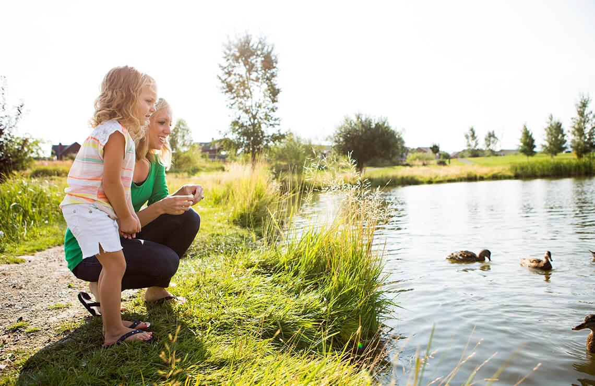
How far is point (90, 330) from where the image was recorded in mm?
2559

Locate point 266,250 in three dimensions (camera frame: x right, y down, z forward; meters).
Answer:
(-0.35, 0.65, 4.41)

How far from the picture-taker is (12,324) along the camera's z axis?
9.13 feet

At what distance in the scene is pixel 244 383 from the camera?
190 cm

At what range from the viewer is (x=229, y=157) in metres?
26.3

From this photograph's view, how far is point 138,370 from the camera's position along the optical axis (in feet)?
6.60

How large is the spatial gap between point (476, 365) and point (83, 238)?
9.98 ft

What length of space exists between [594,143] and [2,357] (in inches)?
1896

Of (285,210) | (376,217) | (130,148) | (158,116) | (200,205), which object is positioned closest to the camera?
(130,148)

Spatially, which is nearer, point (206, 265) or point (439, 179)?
point (206, 265)

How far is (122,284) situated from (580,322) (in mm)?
4251

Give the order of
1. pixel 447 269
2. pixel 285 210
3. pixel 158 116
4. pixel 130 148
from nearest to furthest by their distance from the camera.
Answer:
pixel 130 148 < pixel 158 116 < pixel 285 210 < pixel 447 269

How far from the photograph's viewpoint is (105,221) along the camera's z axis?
2193 millimetres

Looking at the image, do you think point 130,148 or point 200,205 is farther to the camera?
point 200,205

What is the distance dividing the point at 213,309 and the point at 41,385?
119cm

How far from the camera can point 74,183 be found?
7.11 feet

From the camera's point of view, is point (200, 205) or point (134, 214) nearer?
point (134, 214)

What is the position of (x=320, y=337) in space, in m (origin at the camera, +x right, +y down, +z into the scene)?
(0.18, 1.09, 2.95)

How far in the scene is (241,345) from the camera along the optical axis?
2.18 m

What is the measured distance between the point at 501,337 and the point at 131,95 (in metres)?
3.66

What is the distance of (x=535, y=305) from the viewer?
437cm

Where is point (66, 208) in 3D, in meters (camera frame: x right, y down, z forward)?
(-1.29, 0.09, 2.17)

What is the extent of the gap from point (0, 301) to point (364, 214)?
328 cm
